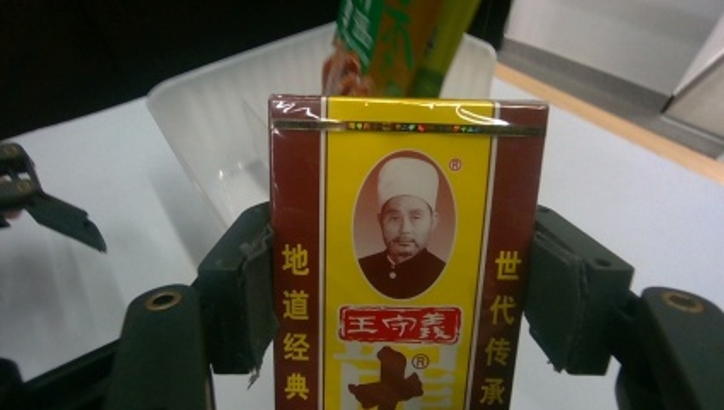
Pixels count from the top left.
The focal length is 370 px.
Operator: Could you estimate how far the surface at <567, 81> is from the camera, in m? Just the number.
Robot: 1.626
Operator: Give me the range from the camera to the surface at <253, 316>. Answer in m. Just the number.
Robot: 0.072
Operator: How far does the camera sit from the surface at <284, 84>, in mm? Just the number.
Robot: 321
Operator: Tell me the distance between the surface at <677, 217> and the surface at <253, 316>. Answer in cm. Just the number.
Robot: 33.1
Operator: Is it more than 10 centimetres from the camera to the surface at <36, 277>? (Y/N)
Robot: Y
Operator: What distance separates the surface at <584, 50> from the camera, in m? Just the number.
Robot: 1.549
